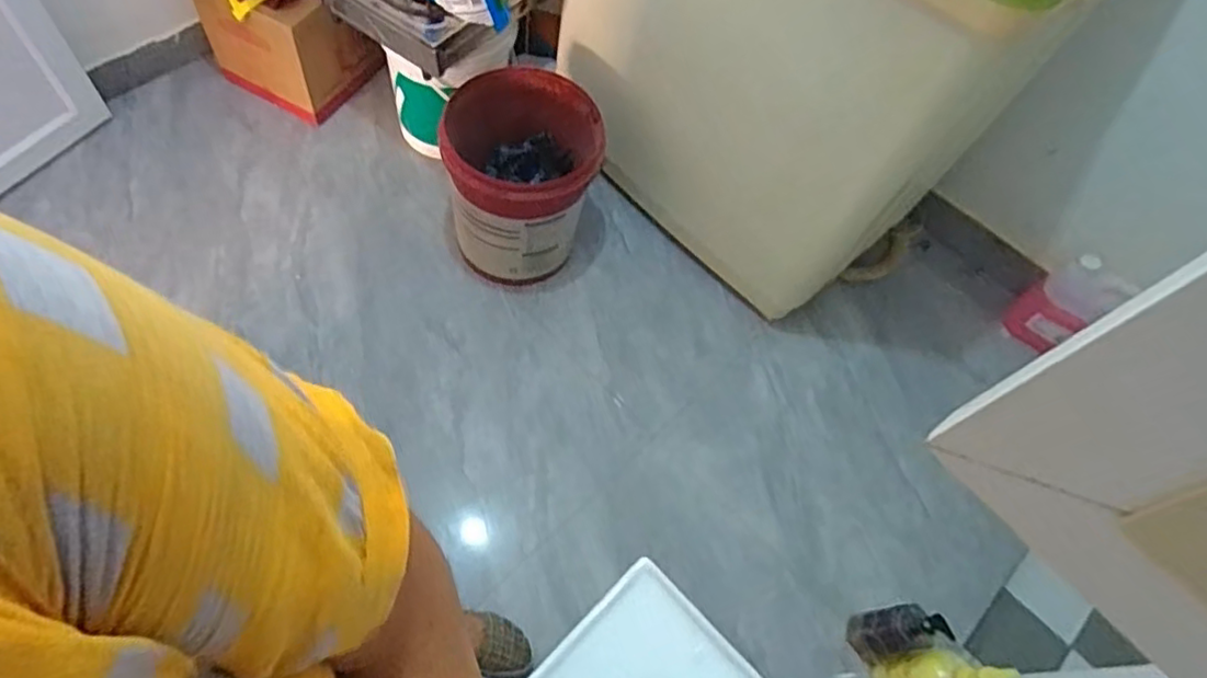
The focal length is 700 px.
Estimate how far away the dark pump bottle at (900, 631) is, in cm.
112.0
